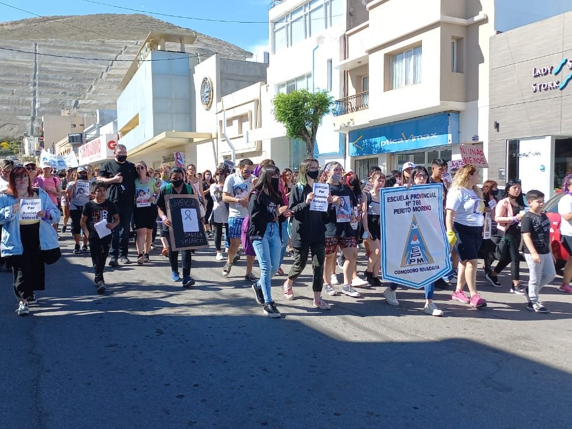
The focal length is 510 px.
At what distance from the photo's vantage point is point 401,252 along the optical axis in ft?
21.4

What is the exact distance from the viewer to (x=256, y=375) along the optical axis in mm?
4261

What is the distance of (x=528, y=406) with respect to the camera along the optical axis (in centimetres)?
378

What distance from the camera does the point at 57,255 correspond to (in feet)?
20.6

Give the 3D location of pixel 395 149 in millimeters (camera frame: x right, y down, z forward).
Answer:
(4522, -2679, 21061)

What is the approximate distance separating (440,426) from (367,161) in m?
20.9

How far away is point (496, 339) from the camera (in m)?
5.35

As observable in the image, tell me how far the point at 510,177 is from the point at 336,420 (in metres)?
15.7

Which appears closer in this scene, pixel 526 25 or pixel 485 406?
pixel 485 406

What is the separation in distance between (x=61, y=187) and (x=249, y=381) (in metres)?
11.6

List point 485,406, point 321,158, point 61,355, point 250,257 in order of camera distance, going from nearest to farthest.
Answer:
point 485,406, point 61,355, point 250,257, point 321,158

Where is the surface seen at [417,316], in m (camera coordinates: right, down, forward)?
(1.63, 1.25, 6.28)

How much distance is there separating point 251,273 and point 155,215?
9.30 feet

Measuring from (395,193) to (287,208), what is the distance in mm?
1396

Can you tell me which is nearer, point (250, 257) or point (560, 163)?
point (250, 257)

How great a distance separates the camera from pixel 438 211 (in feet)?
21.5

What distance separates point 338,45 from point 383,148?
583 centimetres

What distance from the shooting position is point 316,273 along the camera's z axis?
6.47 metres

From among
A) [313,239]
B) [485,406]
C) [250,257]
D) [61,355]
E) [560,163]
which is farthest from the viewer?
[560,163]

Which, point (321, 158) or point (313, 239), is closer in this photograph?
point (313, 239)

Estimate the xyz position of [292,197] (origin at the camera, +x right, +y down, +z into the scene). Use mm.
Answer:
(80, -222, 6597)

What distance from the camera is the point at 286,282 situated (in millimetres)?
7174

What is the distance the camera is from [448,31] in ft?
58.8
